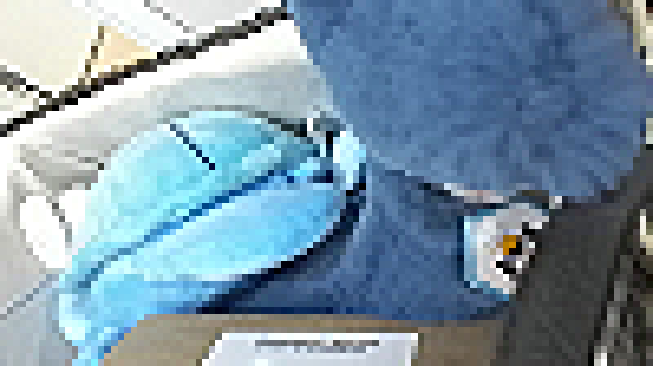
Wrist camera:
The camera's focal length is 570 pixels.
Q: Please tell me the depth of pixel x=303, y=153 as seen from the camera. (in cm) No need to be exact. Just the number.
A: 27
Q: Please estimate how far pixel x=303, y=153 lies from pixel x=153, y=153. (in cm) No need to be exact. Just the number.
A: 8
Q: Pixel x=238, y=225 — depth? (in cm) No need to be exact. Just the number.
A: 26
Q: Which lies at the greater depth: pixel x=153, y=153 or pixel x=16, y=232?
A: pixel x=16, y=232
